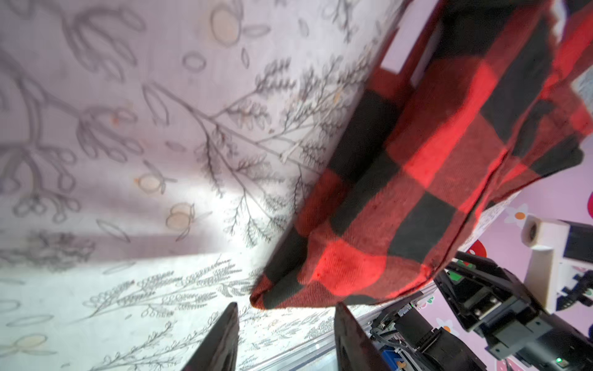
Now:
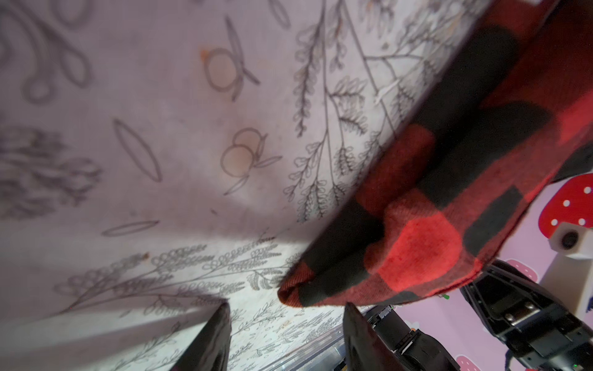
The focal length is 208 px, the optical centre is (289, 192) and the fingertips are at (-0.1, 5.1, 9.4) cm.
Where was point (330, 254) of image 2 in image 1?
[281, 268]
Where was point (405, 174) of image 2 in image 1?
[324, 206]
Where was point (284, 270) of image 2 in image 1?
[251, 281]
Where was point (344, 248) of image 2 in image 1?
[290, 264]
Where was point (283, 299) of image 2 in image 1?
[253, 303]
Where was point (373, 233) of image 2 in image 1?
[303, 253]
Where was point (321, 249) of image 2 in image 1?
[276, 264]
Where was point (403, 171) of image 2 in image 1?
[322, 204]
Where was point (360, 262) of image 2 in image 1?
[296, 276]
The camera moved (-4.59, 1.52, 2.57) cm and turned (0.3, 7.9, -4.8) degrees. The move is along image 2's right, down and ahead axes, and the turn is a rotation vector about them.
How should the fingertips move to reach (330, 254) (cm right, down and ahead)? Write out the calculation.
Match in image 1: (281, 268)
Lens distortion: small
With the camera's turn undone = (281, 268) rotated by (-0.3, -7.9, 4.8) degrees = (245, 268)
Disparity in x = 245 − 330 = -85 px
Pixels from centre = 245 − 289 = -44 px
Depth = (focal length × move right − pixels from centre × move ahead) ÷ disparity = (208 × (-4.59) − (-44) × 2.57) ÷ (-85) = (-954.72 − (-113.08)) ÷ (-85) = -841.64 ÷ (-85) = 9.9 cm
Right of the camera ≈ 2.0 cm
Down from the camera ≈ 2.7 cm
Offset = (right, down, depth) − fingertips = (2.0, 2.7, 9.9) − (-0.1, 5.1, 9.4) = (2.1, -2.4, 0.5) cm
Between the fingers? no
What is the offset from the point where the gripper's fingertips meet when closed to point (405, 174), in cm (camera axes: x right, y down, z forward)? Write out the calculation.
Match in image 1: (324, 206)
Lens distortion: small
With the camera's turn undone = (324, 206) rotated by (-0.3, -7.9, 4.8) degrees = (294, 209)
Disparity in x = 294 − 405 = -111 px
Pixels from centre = 294 − 289 = 5 px
Depth = (focal length × move right − pixels from centre × move ahead) ÷ disparity = (208 × (-4.59) − 5 × 2.57) ÷ (-111) = (-954.72 − 12.85) ÷ (-111) = -967.57 ÷ (-111) = 8.7 cm
Right of the camera = (x − centre x) × depth ÷ focal length = (405 − 289) × 8.7 ÷ 208 = 4.9 cm
Down from the camera = (y − centre y) × depth ÷ focal length = (174 − 192) × 8.7 ÷ 208 = -0.8 cm
Offset = (right, down, depth) − fingertips = (4.9, -0.8, 8.7) − (-0.1, 5.1, 9.4) = (5.0, -5.9, -0.7) cm
Between the fingers? no
